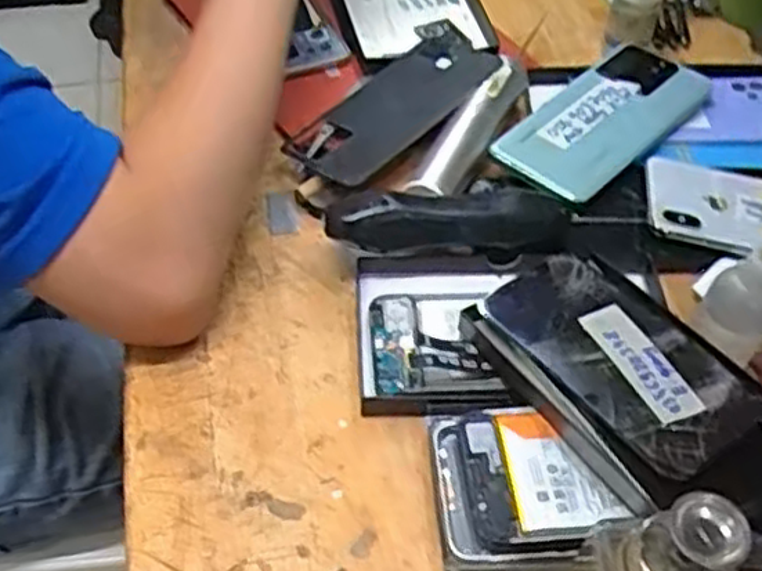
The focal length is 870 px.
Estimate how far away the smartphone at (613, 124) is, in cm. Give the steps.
Opposite edges: (530, 183), (677, 63)
Actual span parallel to the image plane ~ 12.9 cm
Span in the image = sqrt((677 - 530)**2 + (183 - 63)**2) = 190 px
Depth = focal length * actual span / span in the image = 870 * 12.9 / 190 = 59.1 cm
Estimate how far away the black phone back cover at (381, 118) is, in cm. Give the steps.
Opposite edges: (308, 176), (472, 45)
Actual span parallel to the image plane ~ 14.6 cm
Span in the image = sqrt((472 - 308)**2 + (176 - 45)**2) = 210 px
Depth = focal length * actual span / span in the image = 870 * 14.6 / 210 = 60.5 cm
